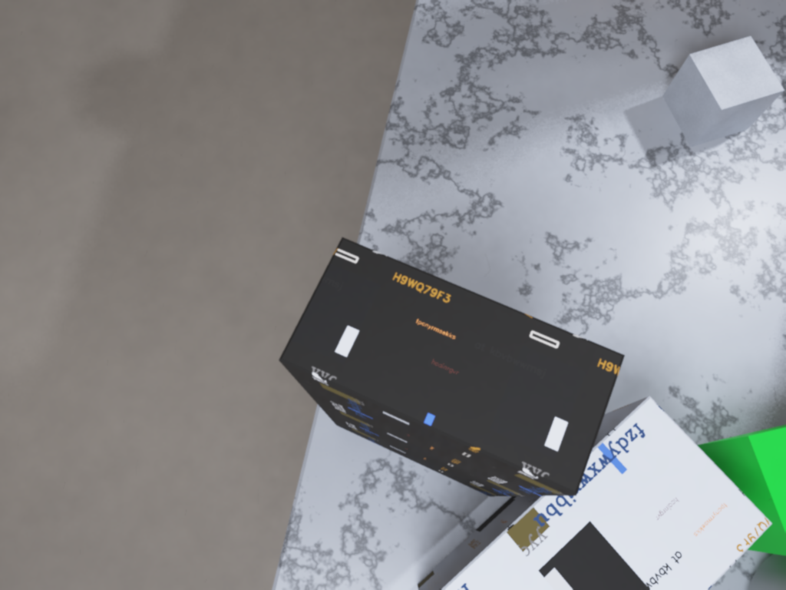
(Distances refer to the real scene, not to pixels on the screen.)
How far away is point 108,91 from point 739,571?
4.182 ft

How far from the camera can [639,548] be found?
242 mm

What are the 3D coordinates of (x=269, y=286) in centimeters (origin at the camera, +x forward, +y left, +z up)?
(108.4, 21.5, 1.4)

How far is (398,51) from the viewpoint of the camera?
1.23m

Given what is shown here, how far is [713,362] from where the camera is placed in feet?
1.10

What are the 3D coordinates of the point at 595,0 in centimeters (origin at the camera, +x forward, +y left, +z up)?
(41.1, -13.3, 19.4)

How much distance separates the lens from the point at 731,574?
304 mm

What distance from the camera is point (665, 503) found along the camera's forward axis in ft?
0.81

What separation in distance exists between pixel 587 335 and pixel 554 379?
184 millimetres

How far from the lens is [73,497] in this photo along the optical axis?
97.9 cm

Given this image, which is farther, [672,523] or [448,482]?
[448,482]

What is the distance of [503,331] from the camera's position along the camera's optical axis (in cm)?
17.2

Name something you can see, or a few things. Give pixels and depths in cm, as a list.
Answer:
- cube (721, 91): 34.3 cm

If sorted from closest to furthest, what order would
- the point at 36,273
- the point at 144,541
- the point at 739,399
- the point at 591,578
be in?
the point at 591,578 → the point at 739,399 → the point at 144,541 → the point at 36,273

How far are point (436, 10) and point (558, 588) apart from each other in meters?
0.35

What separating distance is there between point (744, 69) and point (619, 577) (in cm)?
28.0

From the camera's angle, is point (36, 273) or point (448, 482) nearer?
point (448, 482)

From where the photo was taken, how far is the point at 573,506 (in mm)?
247
